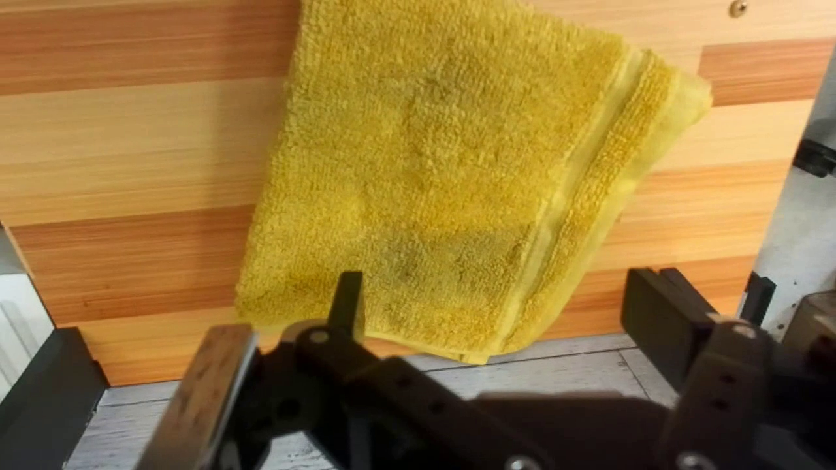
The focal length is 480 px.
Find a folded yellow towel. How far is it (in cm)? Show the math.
Pixel: (445, 162)
Endpoints: (278, 137), (618, 216)
Size in pixels = sqrt((618 - 278)^2 + (216 - 137)^2) = 349 px
Actual size ≈ 16.6 cm
Depth = focal length * actual size / size in pixels = 480 * 16.6 / 349 = 22.8 cm
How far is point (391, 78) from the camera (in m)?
0.193
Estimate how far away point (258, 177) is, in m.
0.224
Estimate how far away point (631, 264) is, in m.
0.271
